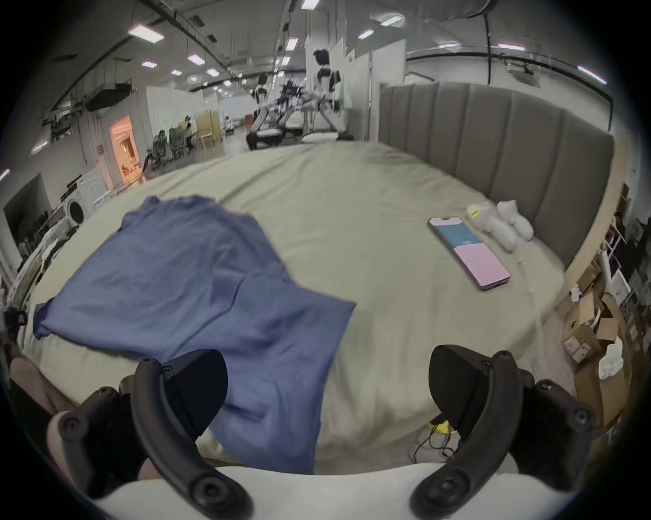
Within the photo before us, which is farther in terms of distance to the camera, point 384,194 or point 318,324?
point 384,194

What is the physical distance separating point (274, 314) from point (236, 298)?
0.05m

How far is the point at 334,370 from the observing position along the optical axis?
149 millimetres

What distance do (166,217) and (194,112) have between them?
27.585ft

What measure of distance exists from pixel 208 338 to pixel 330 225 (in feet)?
0.77

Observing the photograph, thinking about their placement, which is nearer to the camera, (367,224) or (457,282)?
(457,282)

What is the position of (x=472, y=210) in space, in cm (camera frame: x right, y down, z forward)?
(30.8, -10.5, 31.9)

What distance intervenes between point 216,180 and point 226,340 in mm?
560

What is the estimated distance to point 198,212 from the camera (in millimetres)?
346

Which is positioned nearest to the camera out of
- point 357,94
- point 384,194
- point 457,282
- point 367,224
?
point 457,282

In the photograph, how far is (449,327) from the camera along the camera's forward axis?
0.561 feet

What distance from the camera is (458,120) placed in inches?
16.69

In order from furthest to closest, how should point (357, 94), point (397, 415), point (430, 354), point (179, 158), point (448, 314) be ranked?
point (179, 158)
point (357, 94)
point (448, 314)
point (430, 354)
point (397, 415)

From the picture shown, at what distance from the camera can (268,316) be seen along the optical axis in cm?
17.6

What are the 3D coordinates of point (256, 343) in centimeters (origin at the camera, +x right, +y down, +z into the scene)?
(-6.3, 7.7, 16.1)

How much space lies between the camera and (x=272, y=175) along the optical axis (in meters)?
0.51

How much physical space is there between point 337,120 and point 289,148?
1878 mm

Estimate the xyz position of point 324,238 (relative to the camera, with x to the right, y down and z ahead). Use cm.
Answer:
(-0.1, -3.2, 28.2)

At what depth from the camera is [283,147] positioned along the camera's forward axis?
88.4 cm

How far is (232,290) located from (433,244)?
11.37 inches

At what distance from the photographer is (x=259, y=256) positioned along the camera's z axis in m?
0.24

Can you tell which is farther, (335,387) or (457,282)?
(457,282)

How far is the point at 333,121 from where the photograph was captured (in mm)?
2156
